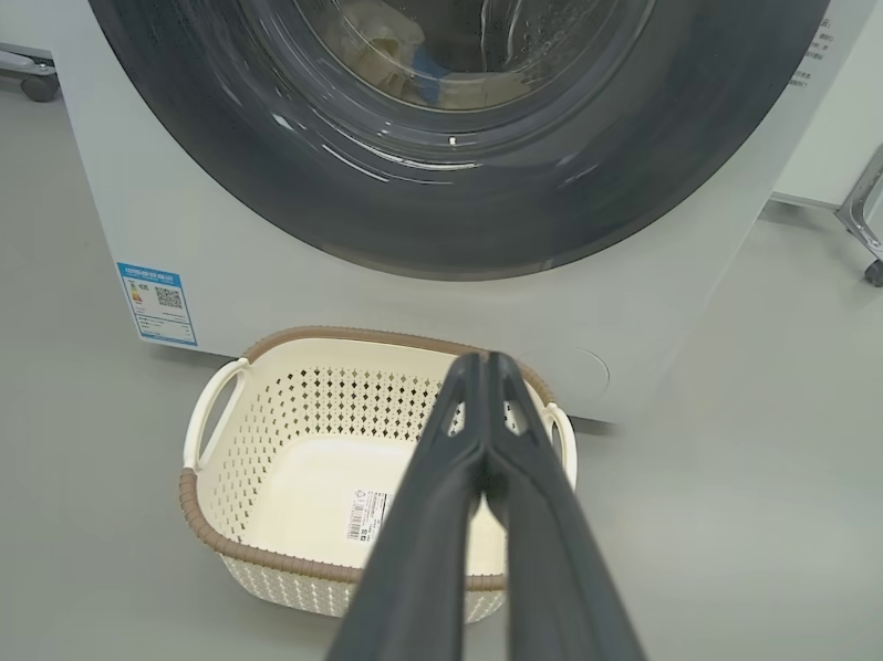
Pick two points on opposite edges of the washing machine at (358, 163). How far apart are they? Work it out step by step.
Real size ≈ 59.6 cm
Edge pixels: (84, 163), (783, 163)
Size in the image = 783 - 84 = 699 px
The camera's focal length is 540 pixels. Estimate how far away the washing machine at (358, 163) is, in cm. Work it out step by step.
Distance = focal length · real size / size in the image = 540 · 59.6 / 699 = 46.0 cm
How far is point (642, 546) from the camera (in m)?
0.56
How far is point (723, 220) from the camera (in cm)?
45.9
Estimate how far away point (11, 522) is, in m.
0.47
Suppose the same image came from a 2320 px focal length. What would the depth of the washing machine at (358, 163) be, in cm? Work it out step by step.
Distance = focal length · real size / size in the image = 2320 · 59.6 / 699 = 197.8 cm
